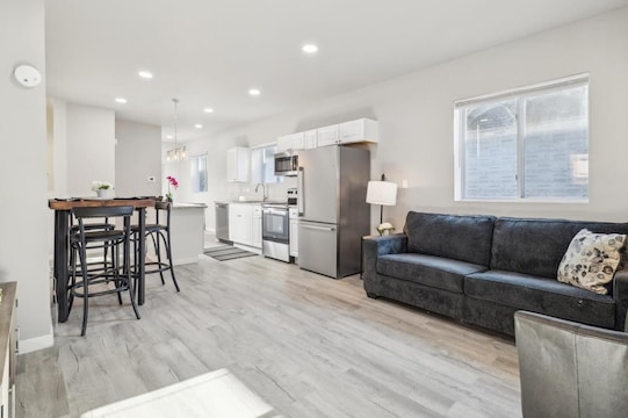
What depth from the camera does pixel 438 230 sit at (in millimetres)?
3600

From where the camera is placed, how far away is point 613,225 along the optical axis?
8.66 ft

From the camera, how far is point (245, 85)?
184 inches

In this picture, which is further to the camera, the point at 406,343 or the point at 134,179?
the point at 134,179

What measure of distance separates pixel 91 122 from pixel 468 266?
21.7 feet

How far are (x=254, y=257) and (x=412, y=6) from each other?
4.54 m

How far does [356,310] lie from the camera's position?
3280 millimetres

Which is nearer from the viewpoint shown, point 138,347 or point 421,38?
point 138,347

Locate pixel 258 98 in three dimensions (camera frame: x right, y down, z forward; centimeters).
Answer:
(-94, -188, 532)

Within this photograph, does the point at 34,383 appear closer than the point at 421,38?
Yes

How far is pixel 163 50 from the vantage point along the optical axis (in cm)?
350

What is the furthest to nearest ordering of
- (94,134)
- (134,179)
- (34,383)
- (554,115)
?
(134,179) > (94,134) > (554,115) > (34,383)

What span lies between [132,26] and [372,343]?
11.7 ft

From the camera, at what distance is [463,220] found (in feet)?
11.5

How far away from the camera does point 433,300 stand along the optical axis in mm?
3064

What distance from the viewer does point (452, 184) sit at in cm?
387

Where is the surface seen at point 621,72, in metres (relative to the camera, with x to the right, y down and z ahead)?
(2.64, -1.18, 2.73)

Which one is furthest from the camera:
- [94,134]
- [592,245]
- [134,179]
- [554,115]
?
[134,179]

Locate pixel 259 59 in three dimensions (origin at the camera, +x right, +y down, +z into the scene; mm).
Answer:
(-659, -1805, 3769)

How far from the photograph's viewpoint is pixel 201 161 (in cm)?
936

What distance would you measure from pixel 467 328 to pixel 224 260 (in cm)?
388

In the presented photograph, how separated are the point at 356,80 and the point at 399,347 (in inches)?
138

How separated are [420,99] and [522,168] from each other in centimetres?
148
